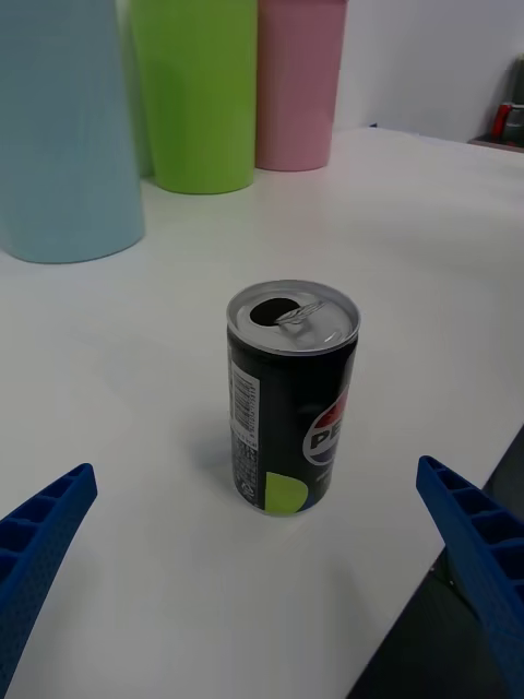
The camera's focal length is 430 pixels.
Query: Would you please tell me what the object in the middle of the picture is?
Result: It is an opened black Pepsi can with a silver top.
Query: What's the spatial distance between the can at pixel 290,414 and the point at 468,47?
Result: Around 1424mm
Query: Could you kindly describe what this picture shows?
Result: An opened black Pepsi can stands on a white table between two blue gripper fingers, with light blue, green and pink containers in the background.
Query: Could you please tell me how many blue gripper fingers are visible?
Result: There are two blue gripper fingers visible.
